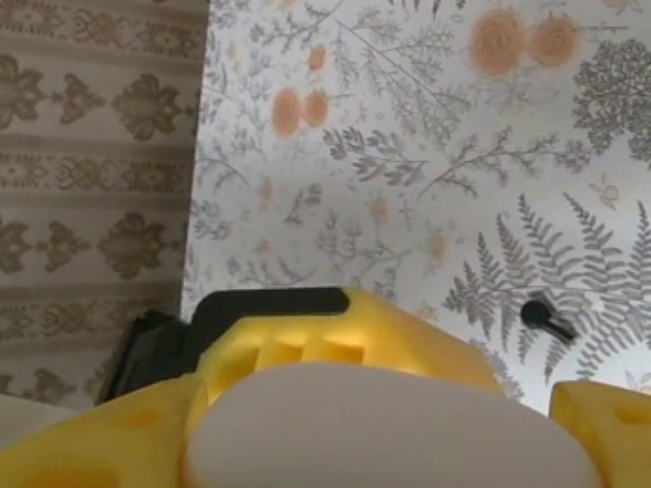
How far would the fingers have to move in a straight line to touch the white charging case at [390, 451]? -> approx. 2.4 centimetres
